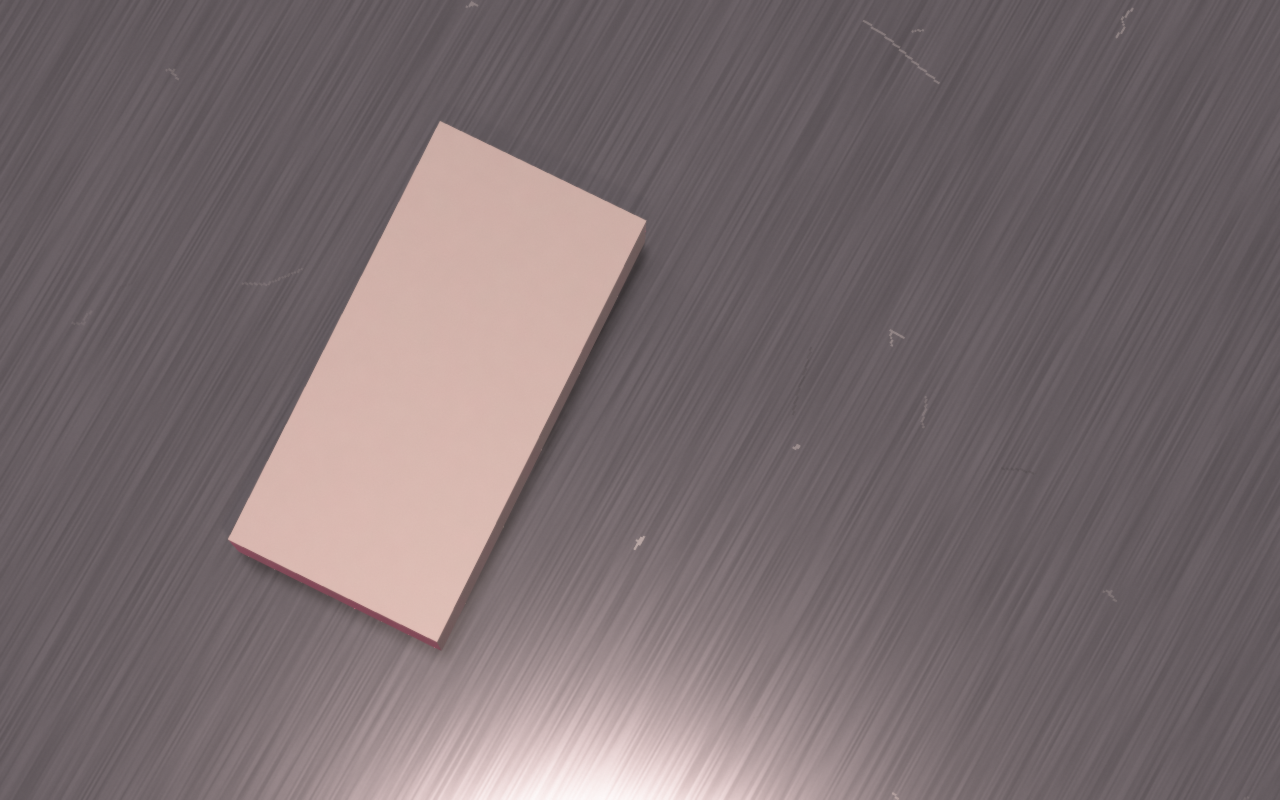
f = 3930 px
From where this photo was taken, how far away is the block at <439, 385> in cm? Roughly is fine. 85 centimetres
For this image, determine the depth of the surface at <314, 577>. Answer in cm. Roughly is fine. 84 centimetres
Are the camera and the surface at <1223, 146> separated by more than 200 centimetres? no
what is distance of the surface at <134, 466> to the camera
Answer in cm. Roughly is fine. 87 centimetres
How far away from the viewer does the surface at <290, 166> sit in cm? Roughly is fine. 88 centimetres
